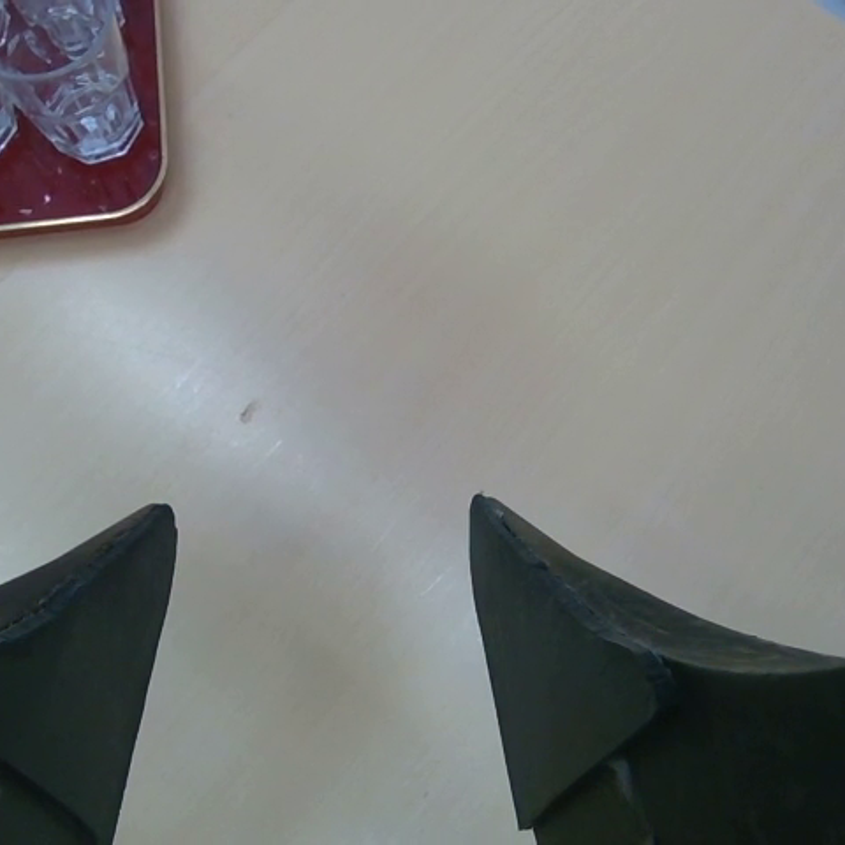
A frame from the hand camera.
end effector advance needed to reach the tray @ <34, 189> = 229 mm.
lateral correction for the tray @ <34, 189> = Left.
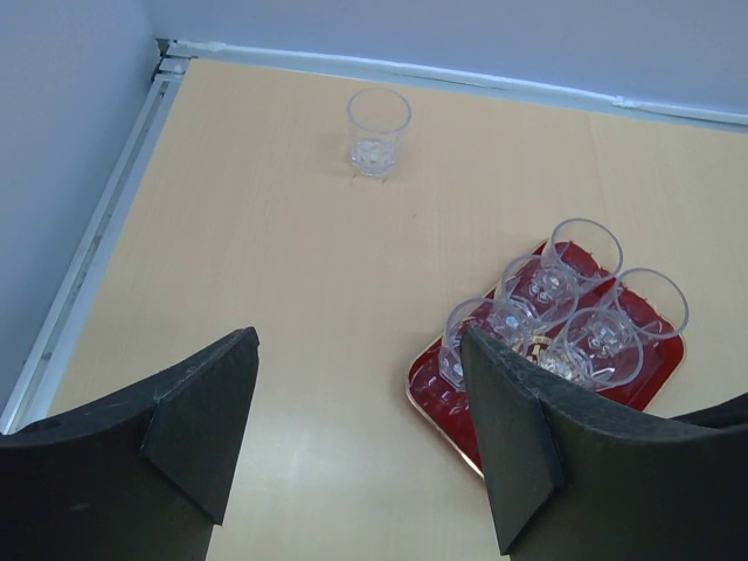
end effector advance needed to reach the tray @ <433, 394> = 91 mm.
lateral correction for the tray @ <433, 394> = Right.
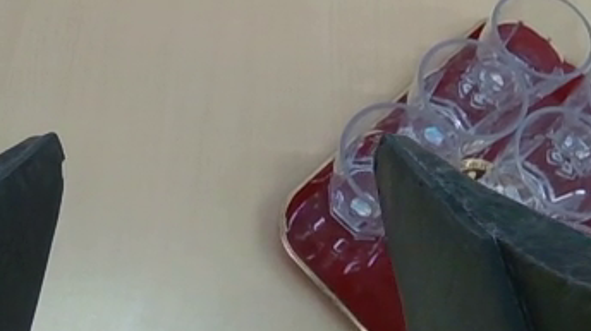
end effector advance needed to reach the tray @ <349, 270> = 74 mm.
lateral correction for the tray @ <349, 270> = Right.
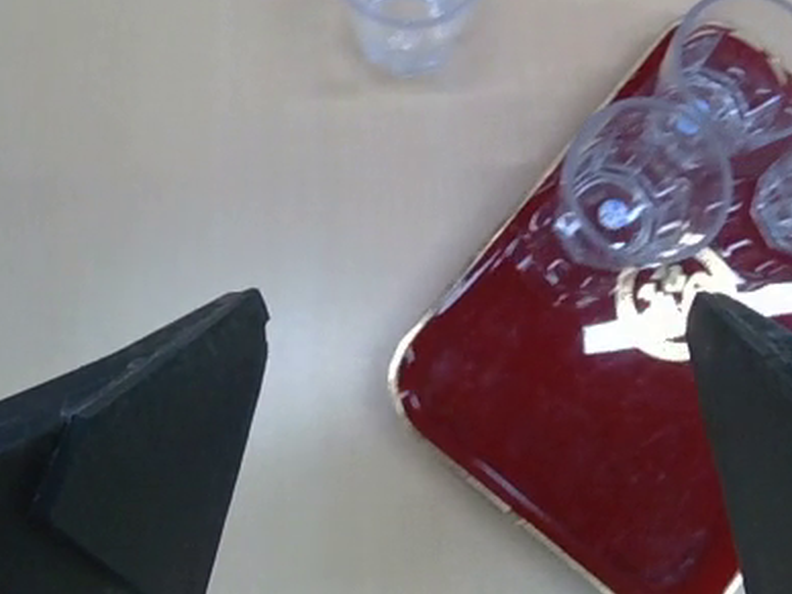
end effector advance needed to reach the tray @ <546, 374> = 84 mm.
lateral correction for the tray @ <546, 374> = Right.
